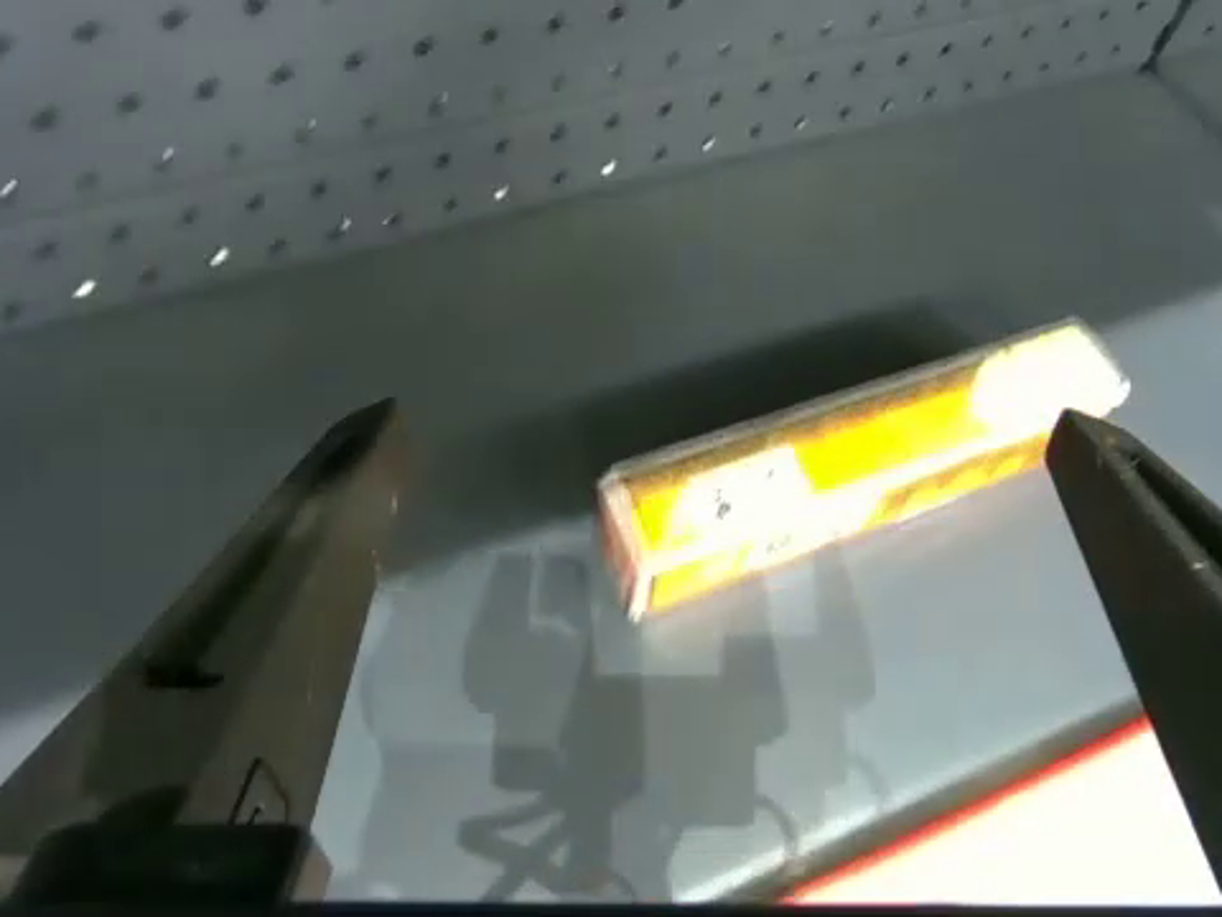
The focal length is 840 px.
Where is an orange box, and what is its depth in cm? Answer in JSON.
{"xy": [851, 487], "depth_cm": 27.3}
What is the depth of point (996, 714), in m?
0.276
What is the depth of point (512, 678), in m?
0.278
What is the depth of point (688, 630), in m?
0.289
